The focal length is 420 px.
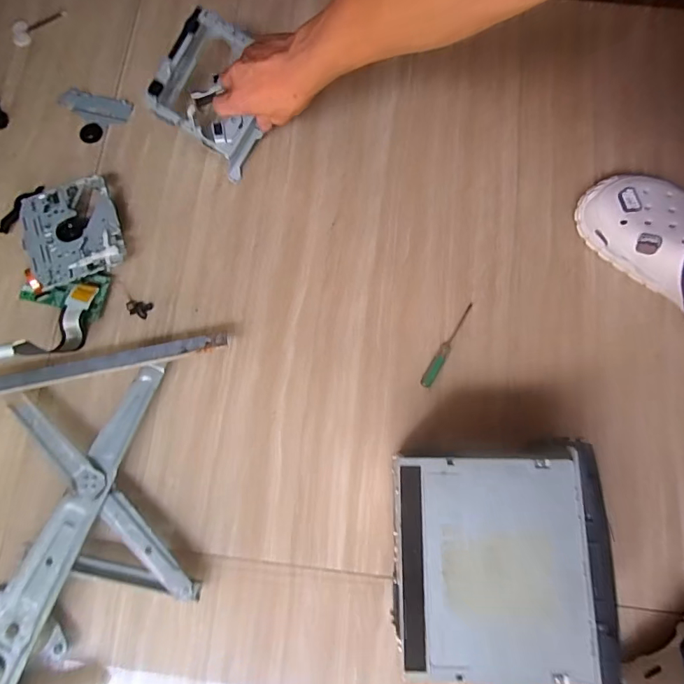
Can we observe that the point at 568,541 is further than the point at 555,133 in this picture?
No

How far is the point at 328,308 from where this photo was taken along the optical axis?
51.8 centimetres

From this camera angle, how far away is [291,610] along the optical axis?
464mm

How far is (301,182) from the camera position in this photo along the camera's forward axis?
55.6 cm

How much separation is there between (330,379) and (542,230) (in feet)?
1.093

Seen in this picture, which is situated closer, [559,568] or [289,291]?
[559,568]

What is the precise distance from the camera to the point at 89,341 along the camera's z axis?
0.506m

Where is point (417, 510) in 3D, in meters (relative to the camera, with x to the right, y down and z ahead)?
(0.068, 0.152, 0.375)

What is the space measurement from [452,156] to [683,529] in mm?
531

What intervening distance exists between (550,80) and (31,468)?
2.779 ft

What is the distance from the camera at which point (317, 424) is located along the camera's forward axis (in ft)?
1.616

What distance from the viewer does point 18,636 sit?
1.426 ft

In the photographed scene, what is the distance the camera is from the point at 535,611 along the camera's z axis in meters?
0.353

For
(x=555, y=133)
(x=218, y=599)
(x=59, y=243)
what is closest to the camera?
(x=218, y=599)

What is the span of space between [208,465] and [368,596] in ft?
0.766

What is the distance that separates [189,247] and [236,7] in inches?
15.55

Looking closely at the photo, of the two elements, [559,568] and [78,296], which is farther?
[78,296]

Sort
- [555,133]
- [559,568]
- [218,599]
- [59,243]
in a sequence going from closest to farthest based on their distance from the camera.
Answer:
[559,568] < [218,599] < [59,243] < [555,133]

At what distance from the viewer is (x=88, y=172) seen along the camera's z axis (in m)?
0.562

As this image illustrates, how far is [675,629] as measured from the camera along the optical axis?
0.441m

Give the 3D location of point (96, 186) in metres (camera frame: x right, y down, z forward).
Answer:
(-0.315, -0.199, 0.533)

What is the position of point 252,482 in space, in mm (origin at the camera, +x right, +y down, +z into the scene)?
(-103, 164, 483)

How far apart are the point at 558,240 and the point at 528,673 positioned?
46.7 cm
